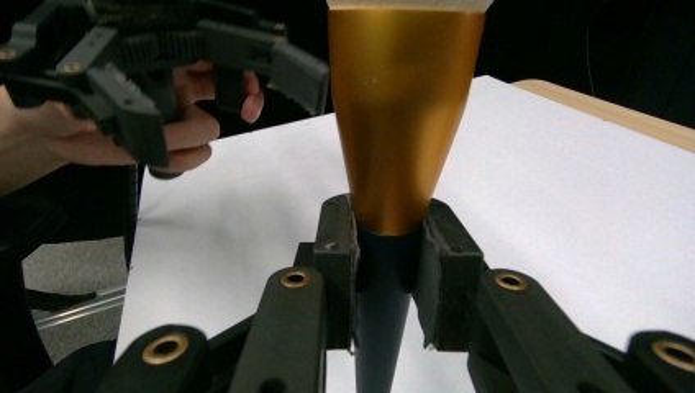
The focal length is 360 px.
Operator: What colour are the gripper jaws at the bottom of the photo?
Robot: Black
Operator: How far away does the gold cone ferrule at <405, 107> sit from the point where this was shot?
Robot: about 6.1 centimetres
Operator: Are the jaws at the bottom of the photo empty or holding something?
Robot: Holding something
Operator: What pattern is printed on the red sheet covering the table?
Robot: The sheet on the table is plain white, not red, and has no pattern.
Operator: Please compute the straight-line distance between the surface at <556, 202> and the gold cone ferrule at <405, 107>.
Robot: about 28.9 centimetres
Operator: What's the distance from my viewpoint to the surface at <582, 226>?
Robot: about 27.0 centimetres
